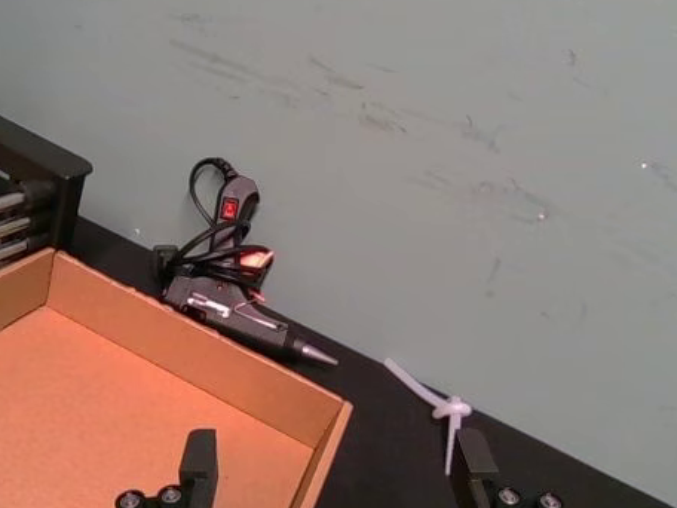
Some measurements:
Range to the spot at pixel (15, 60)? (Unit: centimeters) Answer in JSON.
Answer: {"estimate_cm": 43.4}
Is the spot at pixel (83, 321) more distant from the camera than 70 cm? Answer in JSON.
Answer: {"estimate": false}
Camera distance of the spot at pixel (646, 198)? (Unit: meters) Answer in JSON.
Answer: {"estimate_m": 0.350}
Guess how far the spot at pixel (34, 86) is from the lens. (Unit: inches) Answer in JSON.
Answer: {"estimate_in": 17.2}
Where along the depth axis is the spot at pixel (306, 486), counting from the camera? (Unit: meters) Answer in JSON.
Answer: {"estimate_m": 0.275}
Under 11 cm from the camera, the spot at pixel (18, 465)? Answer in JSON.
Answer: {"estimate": false}
